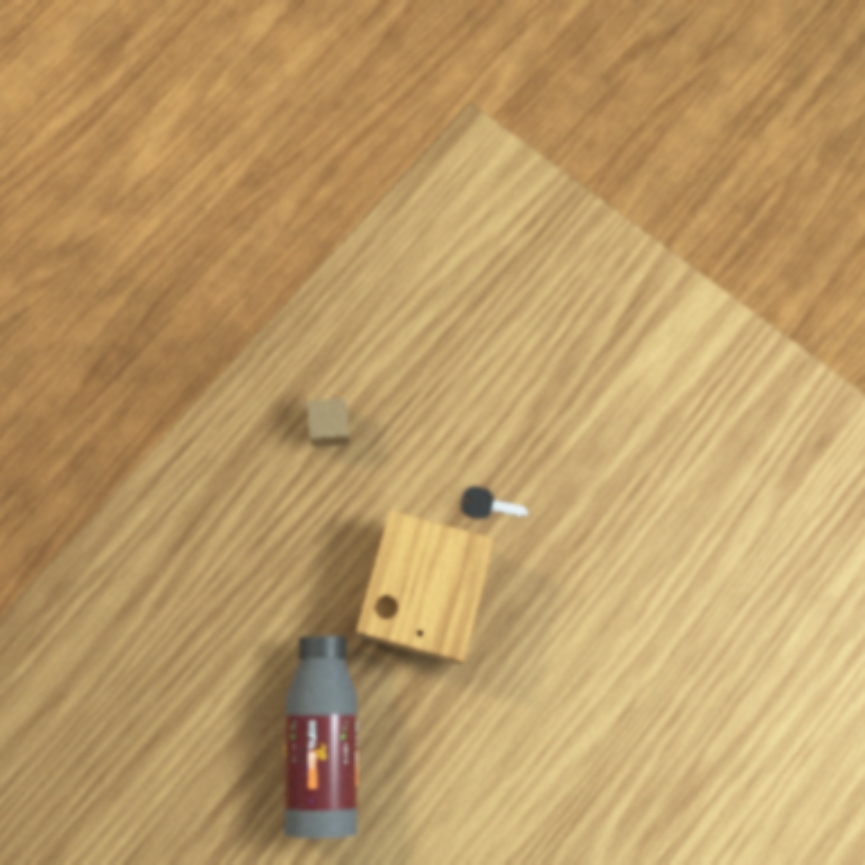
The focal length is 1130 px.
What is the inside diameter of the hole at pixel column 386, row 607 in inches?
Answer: 0.6
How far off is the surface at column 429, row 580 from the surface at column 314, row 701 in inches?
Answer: 3.9
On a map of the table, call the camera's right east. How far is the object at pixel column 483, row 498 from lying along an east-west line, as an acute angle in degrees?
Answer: 12
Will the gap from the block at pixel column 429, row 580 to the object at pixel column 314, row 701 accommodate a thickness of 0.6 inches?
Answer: no
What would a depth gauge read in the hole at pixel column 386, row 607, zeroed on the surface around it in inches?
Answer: 0.4
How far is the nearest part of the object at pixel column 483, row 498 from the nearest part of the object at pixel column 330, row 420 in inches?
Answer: 3.2
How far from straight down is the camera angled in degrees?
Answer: 14
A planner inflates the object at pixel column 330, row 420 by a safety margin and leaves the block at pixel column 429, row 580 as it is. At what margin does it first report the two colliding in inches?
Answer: 2.3
